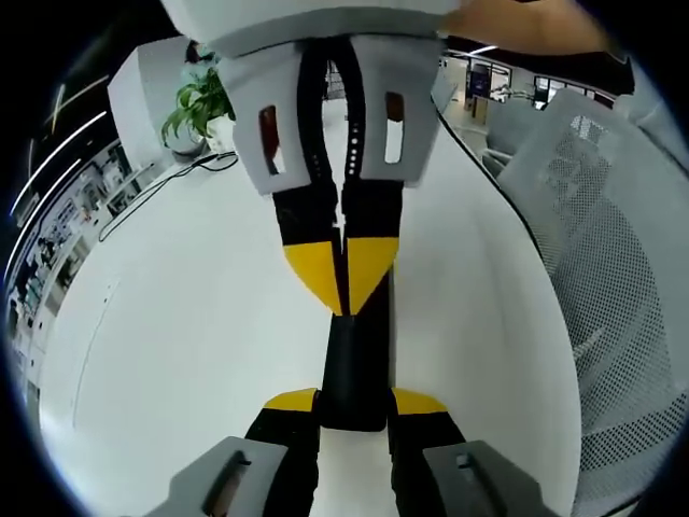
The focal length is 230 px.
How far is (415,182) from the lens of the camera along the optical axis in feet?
0.30

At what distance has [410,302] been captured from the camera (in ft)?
0.55

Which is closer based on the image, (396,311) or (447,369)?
(447,369)

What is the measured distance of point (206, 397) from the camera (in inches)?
4.94

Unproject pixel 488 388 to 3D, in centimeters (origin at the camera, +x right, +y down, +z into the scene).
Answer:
(8.7, 7.4, 11.8)

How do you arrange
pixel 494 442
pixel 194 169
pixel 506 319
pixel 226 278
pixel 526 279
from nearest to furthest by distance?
pixel 494 442 < pixel 506 319 < pixel 526 279 < pixel 226 278 < pixel 194 169

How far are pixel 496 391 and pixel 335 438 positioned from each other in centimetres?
10.8

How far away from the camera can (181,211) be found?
0.32 metres

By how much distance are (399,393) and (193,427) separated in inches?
6.13

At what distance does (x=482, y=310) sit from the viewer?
155 millimetres

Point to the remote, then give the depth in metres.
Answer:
(353, 366), 0.130 metres

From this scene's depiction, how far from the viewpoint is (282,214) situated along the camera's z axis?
95 mm

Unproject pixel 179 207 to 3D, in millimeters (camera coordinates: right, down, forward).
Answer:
(-355, -137, 338)

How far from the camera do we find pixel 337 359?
0.14 metres

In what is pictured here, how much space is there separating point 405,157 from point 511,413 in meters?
0.16

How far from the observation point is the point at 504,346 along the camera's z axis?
5.30 inches

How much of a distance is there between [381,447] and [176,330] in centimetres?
20.4

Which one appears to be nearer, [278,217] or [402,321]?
[278,217]
